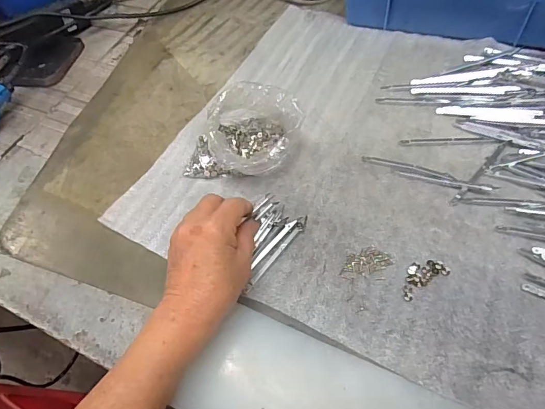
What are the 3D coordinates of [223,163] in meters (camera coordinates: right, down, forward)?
(-0.047, -0.039, 0.387)

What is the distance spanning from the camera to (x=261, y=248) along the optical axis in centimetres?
37.5

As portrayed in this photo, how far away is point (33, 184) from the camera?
0.447 m

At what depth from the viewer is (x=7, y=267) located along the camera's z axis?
1.280 feet

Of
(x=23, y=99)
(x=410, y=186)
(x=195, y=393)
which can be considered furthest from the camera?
(x=23, y=99)

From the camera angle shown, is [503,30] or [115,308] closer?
[115,308]

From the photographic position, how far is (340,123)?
1.478 ft

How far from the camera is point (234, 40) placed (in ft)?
1.810

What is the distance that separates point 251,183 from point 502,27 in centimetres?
33.7

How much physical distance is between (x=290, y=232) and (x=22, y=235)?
277mm

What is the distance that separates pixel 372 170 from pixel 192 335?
240mm

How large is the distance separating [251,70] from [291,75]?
1.98 inches

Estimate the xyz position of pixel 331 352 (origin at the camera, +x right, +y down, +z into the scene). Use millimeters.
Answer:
(45, 114, 317)

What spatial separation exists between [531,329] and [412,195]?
14.3cm

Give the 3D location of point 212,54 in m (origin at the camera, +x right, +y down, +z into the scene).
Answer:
(-0.080, -0.200, 0.541)

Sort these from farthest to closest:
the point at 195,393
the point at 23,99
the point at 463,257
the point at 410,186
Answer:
the point at 23,99, the point at 410,186, the point at 463,257, the point at 195,393

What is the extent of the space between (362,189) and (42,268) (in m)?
0.323

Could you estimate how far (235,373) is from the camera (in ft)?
1.017

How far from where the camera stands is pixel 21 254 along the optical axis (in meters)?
0.396

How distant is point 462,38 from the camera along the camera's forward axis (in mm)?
501

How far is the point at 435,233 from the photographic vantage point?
37.5 centimetres

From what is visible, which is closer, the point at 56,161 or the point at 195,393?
the point at 195,393

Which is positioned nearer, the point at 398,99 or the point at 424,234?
the point at 424,234
